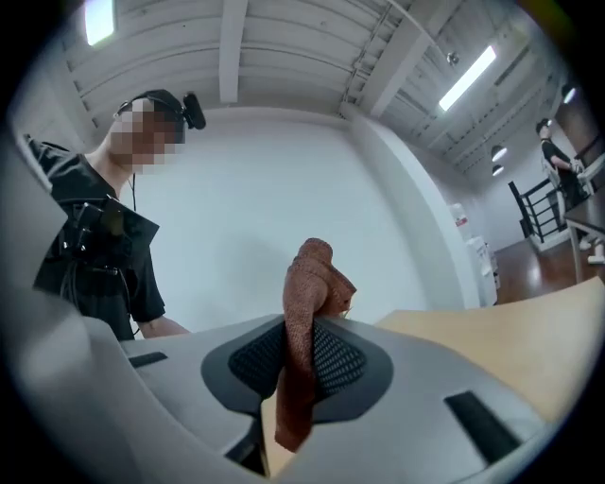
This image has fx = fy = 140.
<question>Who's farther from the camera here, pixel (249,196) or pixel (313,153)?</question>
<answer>pixel (313,153)</answer>
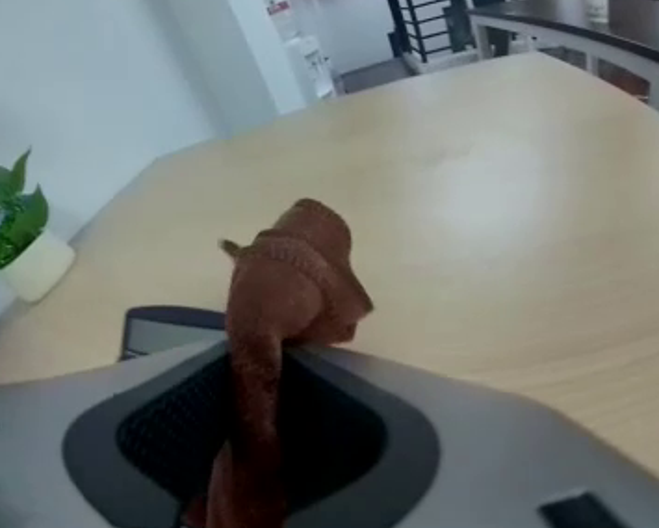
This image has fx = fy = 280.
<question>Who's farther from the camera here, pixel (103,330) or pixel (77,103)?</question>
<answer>pixel (77,103)</answer>
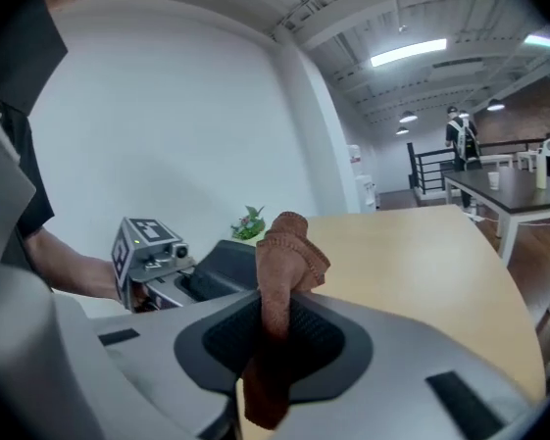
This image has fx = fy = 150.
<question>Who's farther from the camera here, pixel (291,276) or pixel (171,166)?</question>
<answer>pixel (171,166)</answer>
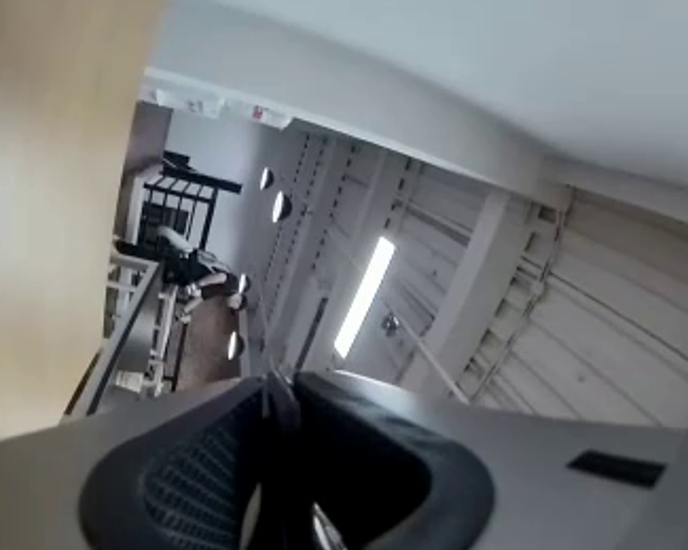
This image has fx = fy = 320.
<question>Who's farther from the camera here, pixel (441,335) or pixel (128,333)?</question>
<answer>pixel (441,335)</answer>
